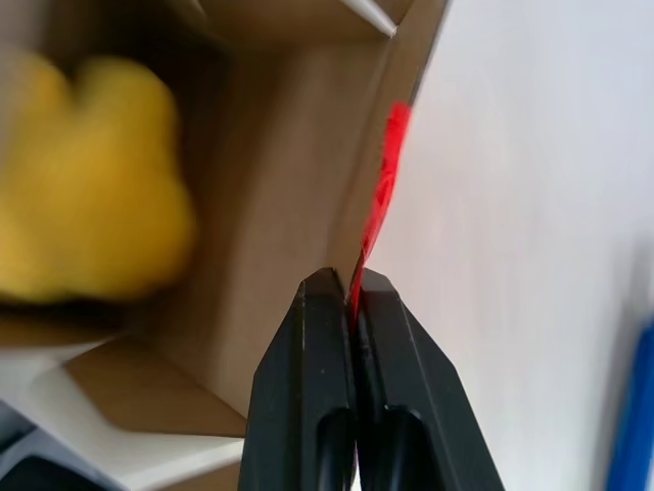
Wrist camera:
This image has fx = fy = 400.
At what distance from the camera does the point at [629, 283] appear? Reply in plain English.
The distance between the lens and the point at [629, 283] is 7.4 inches.
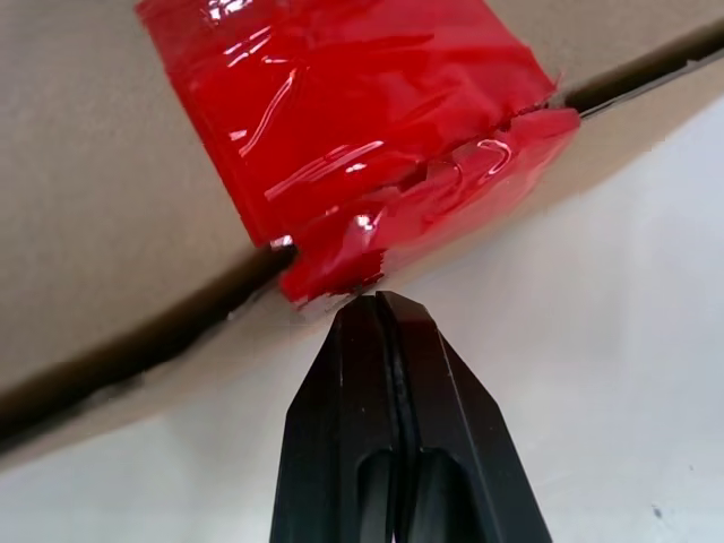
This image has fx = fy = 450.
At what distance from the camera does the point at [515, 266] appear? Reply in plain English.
The distance between the lens and the point at [515, 266] is 5.0 inches.
